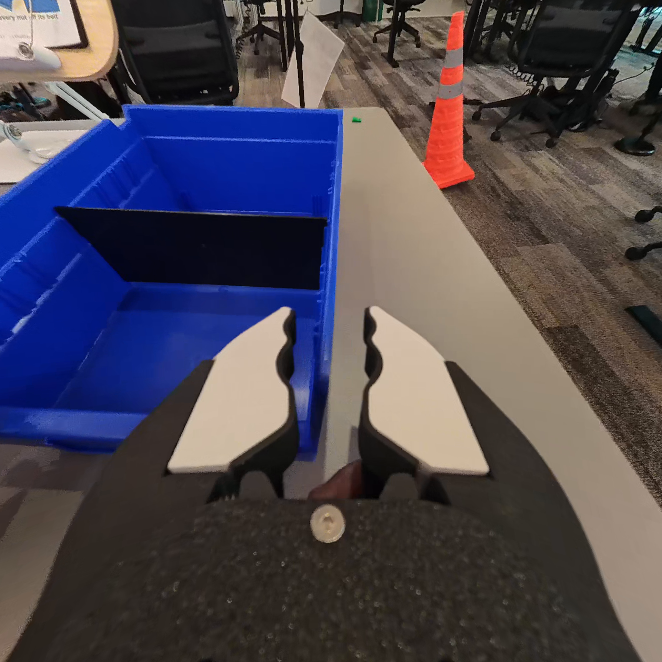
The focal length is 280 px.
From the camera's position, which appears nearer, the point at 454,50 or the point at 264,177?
the point at 264,177

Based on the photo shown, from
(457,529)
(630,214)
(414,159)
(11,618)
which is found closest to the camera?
(457,529)

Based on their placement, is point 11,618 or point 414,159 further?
point 414,159

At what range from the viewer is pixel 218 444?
6.6 cm

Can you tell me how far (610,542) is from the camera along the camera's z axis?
6.26 inches

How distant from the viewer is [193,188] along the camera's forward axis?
0.32 meters

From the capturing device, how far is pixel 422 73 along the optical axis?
3080mm

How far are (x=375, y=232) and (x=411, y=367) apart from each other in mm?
265

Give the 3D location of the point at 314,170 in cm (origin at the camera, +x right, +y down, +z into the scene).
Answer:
(-1.7, -17.4, 30.1)

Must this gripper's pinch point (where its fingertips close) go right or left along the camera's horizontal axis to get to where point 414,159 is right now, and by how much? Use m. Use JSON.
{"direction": "right", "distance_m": 0.129}

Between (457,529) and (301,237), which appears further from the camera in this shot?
(301,237)

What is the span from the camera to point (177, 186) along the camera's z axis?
320 millimetres

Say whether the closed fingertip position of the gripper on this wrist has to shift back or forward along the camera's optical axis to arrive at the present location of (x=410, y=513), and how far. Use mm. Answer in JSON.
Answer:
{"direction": "back", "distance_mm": 93}

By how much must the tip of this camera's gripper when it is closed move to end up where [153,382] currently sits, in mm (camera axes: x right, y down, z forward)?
(-135, 49, 70)

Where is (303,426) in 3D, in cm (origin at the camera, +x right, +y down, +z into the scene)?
(-1.3, 4.7, 13.6)

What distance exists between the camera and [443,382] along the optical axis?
8.5 centimetres

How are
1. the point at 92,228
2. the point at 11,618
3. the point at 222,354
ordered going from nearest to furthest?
the point at 222,354 < the point at 11,618 < the point at 92,228

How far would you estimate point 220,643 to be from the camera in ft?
0.12

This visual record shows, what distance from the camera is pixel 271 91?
2732mm

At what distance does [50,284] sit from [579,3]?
2.81 m

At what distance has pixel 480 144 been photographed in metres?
2.08

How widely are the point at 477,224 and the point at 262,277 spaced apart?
1630 mm

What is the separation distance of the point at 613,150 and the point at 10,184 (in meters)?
3.19

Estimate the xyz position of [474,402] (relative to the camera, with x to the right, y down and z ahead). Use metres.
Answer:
(0.040, 0.020, 0.078)

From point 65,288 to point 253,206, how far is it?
20.5 centimetres

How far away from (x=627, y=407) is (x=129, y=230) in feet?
4.65

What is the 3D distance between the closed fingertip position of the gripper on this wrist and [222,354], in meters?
0.06
